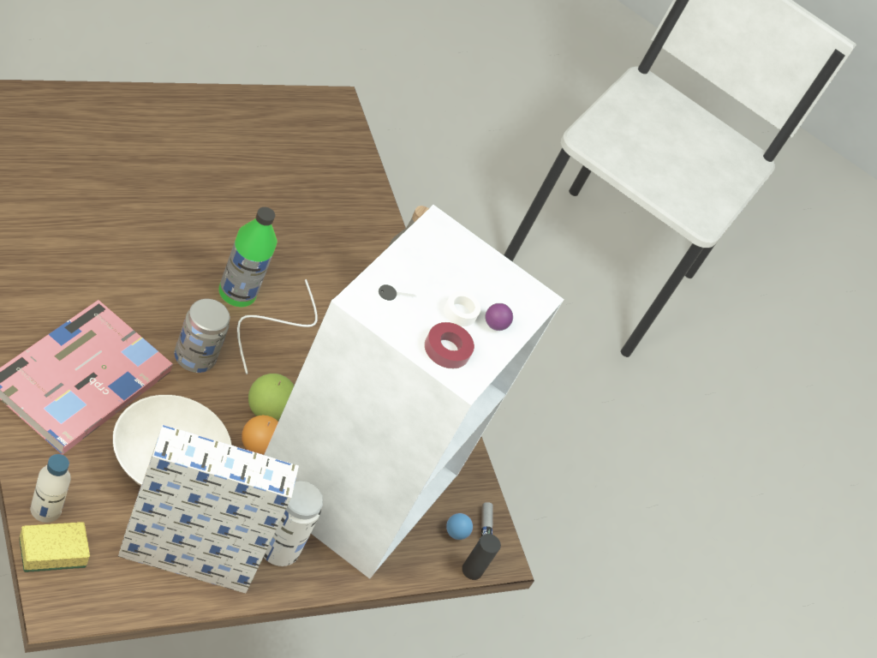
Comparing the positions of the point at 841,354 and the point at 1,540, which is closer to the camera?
the point at 1,540

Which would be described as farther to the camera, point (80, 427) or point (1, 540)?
point (1, 540)

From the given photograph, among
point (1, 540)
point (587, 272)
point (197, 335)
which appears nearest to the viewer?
point (197, 335)

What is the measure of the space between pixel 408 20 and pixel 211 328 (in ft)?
7.32

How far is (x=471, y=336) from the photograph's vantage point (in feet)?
7.58

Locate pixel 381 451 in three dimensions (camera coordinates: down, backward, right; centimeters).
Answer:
(17.7, -239.1, -8.3)

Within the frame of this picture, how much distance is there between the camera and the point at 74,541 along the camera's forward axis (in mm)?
2419

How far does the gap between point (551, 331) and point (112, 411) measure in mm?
1707

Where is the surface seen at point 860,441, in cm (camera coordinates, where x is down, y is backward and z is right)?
(28.9, -421.8, 108.1)

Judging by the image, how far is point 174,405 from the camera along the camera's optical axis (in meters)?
2.62

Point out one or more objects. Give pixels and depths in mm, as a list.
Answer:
- jar [295,524]: 2449 mm
- battery [486,518]: 2708 mm

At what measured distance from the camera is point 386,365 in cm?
228.0

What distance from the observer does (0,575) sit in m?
3.22

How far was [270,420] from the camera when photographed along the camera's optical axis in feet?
8.64

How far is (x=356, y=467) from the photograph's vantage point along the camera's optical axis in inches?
96.21

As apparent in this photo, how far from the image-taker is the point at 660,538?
3813mm

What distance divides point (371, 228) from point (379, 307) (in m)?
0.78

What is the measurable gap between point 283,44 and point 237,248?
71.33 inches
